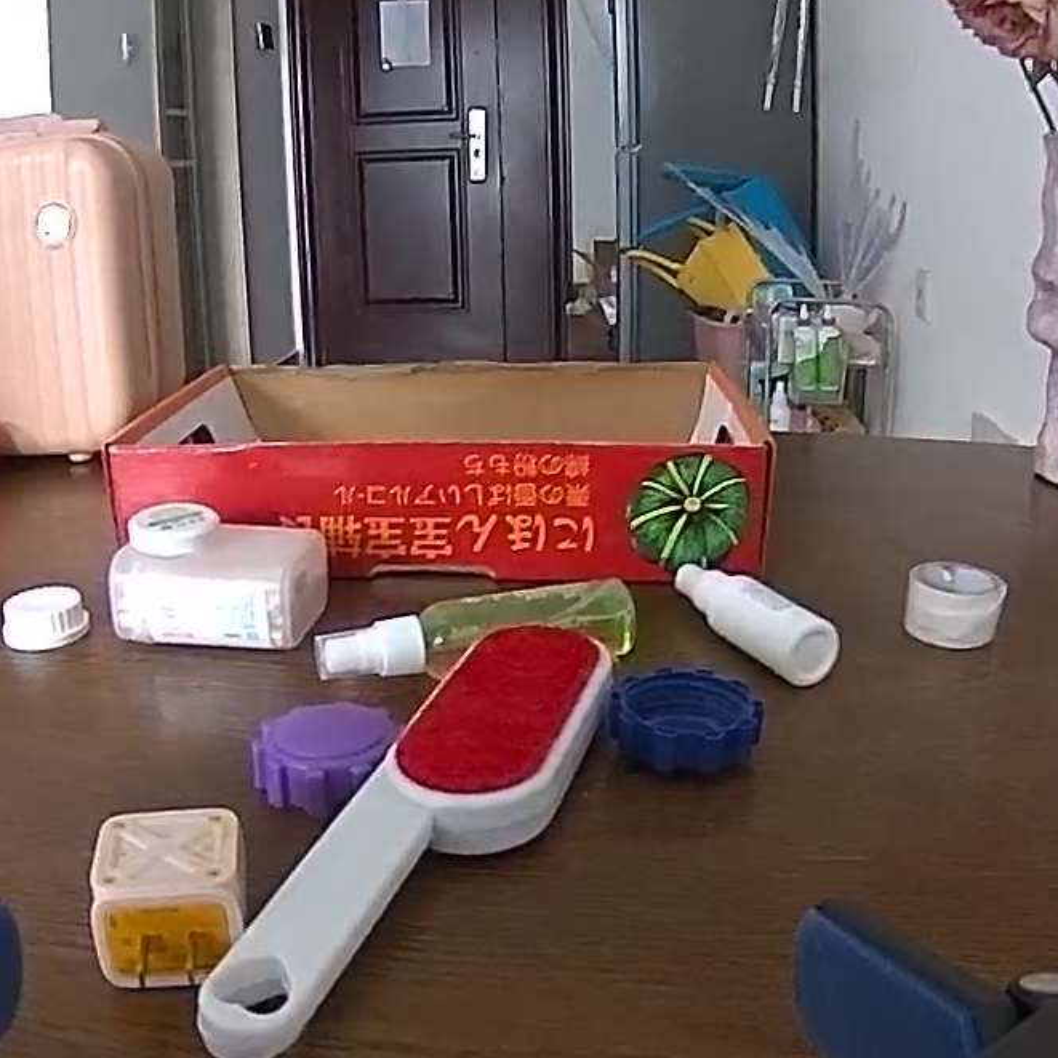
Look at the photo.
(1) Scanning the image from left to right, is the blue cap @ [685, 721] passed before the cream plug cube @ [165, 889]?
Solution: no
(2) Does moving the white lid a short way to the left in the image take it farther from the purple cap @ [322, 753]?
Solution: yes
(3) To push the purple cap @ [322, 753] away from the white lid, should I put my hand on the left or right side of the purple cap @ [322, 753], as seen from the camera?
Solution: left
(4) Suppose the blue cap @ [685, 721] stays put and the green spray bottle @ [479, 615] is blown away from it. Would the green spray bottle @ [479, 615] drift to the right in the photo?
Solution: no
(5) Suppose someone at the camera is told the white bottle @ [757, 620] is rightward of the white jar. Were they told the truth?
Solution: yes
